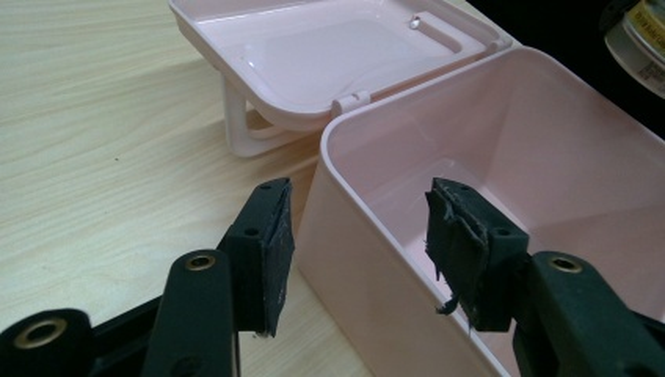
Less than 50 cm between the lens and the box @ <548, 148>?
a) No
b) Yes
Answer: b) Yes
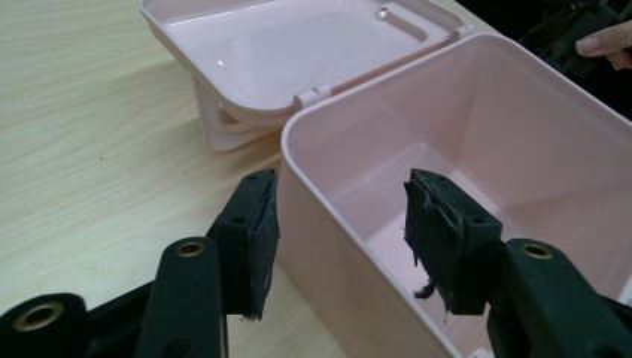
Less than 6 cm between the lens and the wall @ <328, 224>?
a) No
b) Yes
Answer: a) No
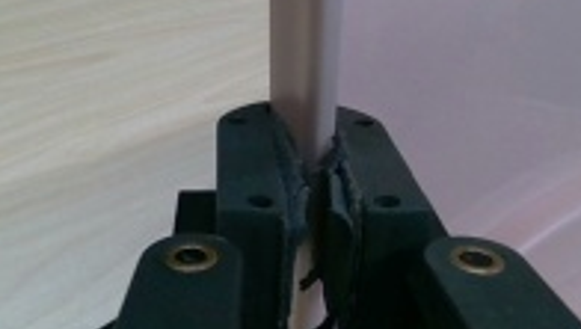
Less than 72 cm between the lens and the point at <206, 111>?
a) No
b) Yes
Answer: b) Yes
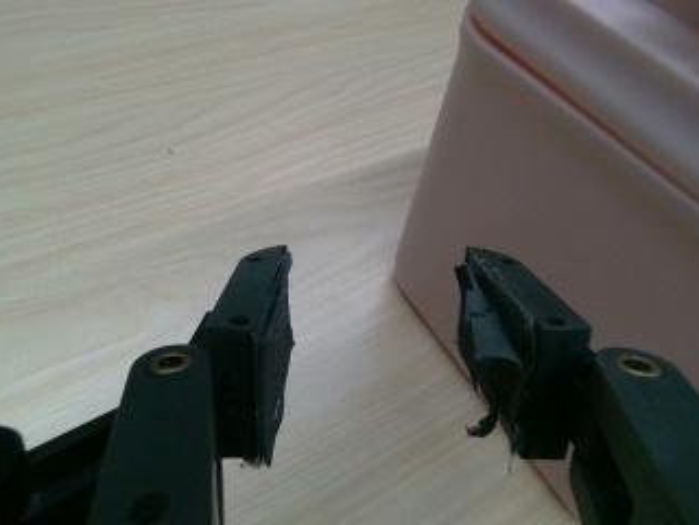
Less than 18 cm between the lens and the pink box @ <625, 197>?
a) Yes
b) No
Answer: a) Yes
